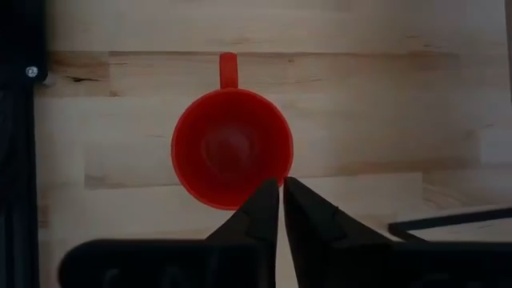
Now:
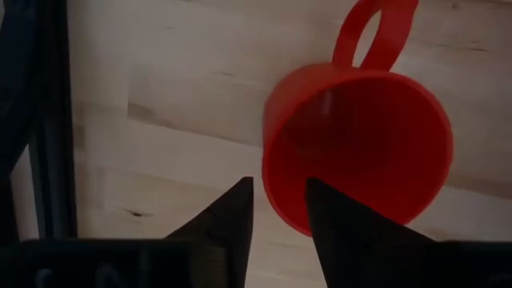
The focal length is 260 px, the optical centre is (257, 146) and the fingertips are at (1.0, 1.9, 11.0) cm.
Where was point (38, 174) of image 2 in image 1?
[2, 257]
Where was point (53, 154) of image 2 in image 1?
[19, 234]
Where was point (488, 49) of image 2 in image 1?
[322, 78]
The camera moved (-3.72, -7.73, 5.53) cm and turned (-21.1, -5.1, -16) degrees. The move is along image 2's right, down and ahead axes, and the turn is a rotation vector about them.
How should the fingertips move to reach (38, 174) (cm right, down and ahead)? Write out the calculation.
In image 1: (2, 257)
Lens distortion: small
Without the rotation = (2, 257) rotated by (21.1, 5.1, 16) degrees = (46, 90)
Disparity in y = 90 − 174 = -84 px
Pixels from centre = 90 − 146 = -56 px
Depth = (focal length × move down − pixels from centre × move ahead) ÷ disparity = (260 × (-7.73) − (-56) × 5.53) ÷ (-84) = (-2009.8 − (-309.68)) ÷ (-84) = -1700.12 ÷ (-84) = 20.2 cm
Right of the camera ≈ -17.3 cm
Down from the camera ≈ 2.2 cm
Offset = (right, down, depth) − fingertips = (-17.3, 2.2, 20.2) − (1.0, 1.9, 11.0) = (-18.3, 0.3, 9.2) cm
Is that point where the fingertips would close? no
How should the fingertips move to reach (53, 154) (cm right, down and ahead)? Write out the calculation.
In image 1: (19, 234)
Lens distortion: small
Without the rotation = (19, 234) rotated by (21.1, 5.1, 16) degrees = (59, 74)
Disparity in y = 74 − 154 = -80 px
Pixels from centre = 74 − 146 = -72 px
Depth = (focal length × move down − pixels from centre × move ahead) ÷ disparity = (260 × (-7.73) − (-72) × 5.53) ÷ (-80) = (-2009.8 − (-398.16)) ÷ (-80) = -1611.64 ÷ (-80) = 20.1 cm
Right of the camera ≈ -16.0 cm
Down from the camera ≈ 0.7 cm
Offset = (right, down, depth) − fingertips = (-16.0, 0.7, 20.1) − (1.0, 1.9, 11.0) = (-17.0, -1.2, 9.1) cm
Is that point where the fingertips would close? no
